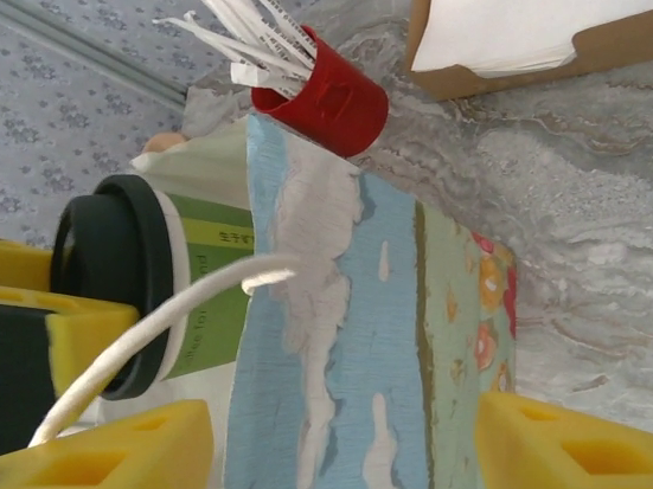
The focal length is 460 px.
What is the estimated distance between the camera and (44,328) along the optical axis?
0.12 meters

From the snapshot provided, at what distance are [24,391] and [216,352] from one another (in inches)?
2.75

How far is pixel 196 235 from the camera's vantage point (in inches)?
6.87

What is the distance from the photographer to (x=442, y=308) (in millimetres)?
261

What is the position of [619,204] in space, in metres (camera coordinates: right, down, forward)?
(0.211, -0.029, 0.326)

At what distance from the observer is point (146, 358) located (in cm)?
15.4

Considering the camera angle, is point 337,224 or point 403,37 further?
point 403,37

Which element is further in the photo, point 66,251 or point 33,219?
point 33,219

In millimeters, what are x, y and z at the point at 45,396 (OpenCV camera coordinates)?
(-77, 41, 127)

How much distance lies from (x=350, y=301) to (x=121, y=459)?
13.9 centimetres

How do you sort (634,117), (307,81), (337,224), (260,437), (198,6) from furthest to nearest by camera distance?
(198,6), (307,81), (634,117), (337,224), (260,437)

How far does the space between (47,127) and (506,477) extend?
853 millimetres

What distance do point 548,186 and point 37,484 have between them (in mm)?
379

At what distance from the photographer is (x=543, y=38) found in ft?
1.14

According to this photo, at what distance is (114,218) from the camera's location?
0.17 m

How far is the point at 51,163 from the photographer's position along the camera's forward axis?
74.3 cm

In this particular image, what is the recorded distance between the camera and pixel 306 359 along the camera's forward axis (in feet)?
0.59

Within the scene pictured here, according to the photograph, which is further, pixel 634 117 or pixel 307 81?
pixel 307 81

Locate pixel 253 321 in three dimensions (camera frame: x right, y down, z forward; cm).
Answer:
(-2.5, 2.6, 16.0)

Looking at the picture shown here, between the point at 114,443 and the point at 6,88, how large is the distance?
829mm

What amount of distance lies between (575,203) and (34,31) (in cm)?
82.4

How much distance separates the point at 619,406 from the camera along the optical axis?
0.30m

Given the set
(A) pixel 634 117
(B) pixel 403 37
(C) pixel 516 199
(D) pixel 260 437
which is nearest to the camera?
(D) pixel 260 437
